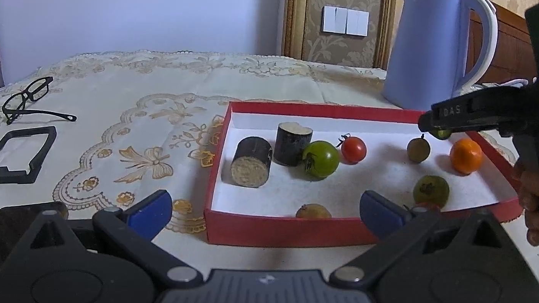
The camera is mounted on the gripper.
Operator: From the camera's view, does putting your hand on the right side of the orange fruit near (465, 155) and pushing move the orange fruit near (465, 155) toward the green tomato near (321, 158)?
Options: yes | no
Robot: yes
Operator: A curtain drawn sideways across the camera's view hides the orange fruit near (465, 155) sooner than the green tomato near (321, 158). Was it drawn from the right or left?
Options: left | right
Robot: right
